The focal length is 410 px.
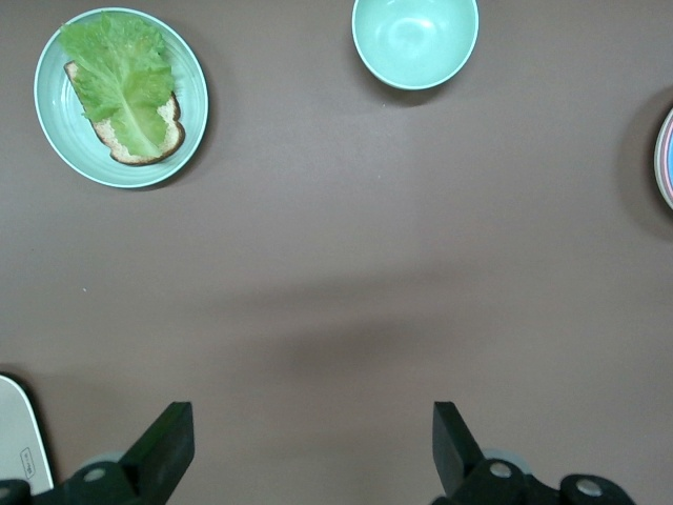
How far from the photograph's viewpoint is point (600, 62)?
0.484m

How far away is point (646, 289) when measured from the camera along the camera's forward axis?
524 millimetres

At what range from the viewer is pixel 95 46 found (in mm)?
454

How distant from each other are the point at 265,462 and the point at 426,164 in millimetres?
451

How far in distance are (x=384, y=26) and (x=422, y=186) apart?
188 millimetres

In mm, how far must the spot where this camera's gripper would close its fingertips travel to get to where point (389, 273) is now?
366

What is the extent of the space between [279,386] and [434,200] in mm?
316

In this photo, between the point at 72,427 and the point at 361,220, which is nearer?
the point at 361,220

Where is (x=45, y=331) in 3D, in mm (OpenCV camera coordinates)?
(-387, 98, 531)

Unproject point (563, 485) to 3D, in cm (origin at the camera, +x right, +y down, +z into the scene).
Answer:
(5.5, 5.6, 9.9)

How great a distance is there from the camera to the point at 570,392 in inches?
21.41

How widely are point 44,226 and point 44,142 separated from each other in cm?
10.4

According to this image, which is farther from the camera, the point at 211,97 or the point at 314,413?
the point at 314,413

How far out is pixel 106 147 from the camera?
486 millimetres

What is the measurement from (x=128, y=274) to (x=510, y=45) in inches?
21.58

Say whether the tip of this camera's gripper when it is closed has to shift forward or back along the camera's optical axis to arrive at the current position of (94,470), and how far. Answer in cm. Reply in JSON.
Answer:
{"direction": "back", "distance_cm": 6.0}

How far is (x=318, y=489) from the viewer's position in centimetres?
56.4

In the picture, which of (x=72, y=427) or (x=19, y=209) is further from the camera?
(x=72, y=427)

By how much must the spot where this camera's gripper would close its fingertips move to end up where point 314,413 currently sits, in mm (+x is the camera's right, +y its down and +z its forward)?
(-23, 149, 383)

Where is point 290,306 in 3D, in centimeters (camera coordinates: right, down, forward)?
(-6.3, 6.4, 52.6)

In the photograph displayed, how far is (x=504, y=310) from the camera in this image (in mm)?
528

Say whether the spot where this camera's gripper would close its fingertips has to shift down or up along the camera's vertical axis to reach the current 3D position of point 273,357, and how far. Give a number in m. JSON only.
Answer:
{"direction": "down", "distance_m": 0.069}

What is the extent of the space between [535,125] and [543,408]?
37.1 centimetres

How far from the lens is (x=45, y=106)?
1.551 ft

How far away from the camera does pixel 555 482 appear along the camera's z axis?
22.14 inches
